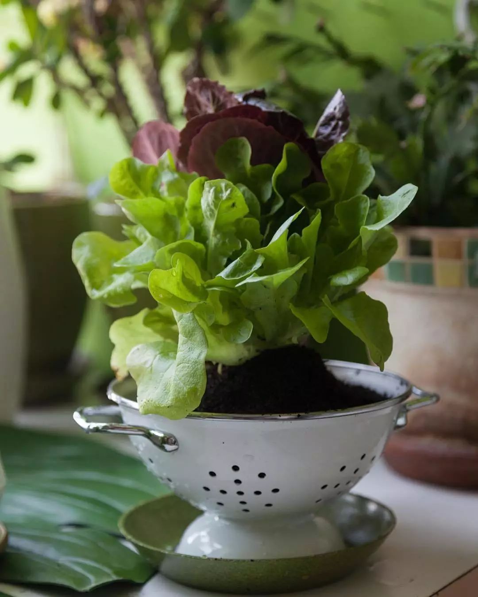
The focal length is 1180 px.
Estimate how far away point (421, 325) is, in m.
1.173
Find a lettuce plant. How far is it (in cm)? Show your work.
Position in the image: (237, 258)
Edges: (111, 327), (412, 186)
Size in pixels = sqrt((412 - 111)**2 + (327 - 186)**2) = 332 px
Real size ~ 25.6 cm
Distance = focal length * real size / size in pixels = 1180 * 25.6 / 332 = 91.0 cm
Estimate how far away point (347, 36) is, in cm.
147.6
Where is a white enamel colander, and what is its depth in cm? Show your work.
Position in the image: (261, 462)
Edges: (85, 430), (435, 400)
Size in pixels = sqrt((435 - 85)**2 + (430 - 400)**2) = 351 px
Real size ~ 27.3 cm
Distance = focal length * real size / size in pixels = 1180 * 27.3 / 351 = 91.8 cm
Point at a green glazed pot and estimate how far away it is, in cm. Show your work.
Position in the image: (50, 289)
Edges: (50, 194), (52, 399)
Size in pixels = sqrt((52 - 50)**2 + (399 - 194)**2) = 205 px
Real size ~ 27.1 cm
Distance = focal length * real size / size in pixels = 1180 * 27.1 / 205 = 156.0 cm
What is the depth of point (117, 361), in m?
0.988
